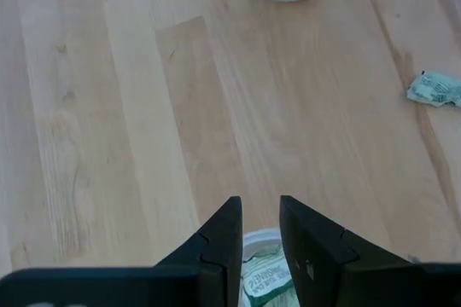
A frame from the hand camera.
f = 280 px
In the gripper's camera frame: up or down to point at the pale green paper packet located at [436, 89]? Answer in JSON. Answer: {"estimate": "up"}
How far do I need to slide sideways to line up with the pale green paper packet located at [436, 89]? In m, please. Answer in JSON. Count right as positive. Answer: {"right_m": 0.141}
Could you work out how far sideways the hand must move to line up with the green-and-white Truvia packet located at [267, 282]? In m, please. Answer in JSON. Use signs: + is right. Answer: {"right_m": 0.015}
What's the remaining forward stroke to the green-and-white Truvia packet located at [267, 282]? In m, please. Answer in JSON. Answer: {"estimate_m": 0.063}
How far above or below the gripper's pointing line does the green-and-white Truvia packet located at [267, 282] sit in the in-hand camera? In m, please. Answer in JSON. Use signs: + is down. Answer: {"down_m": 0.102}
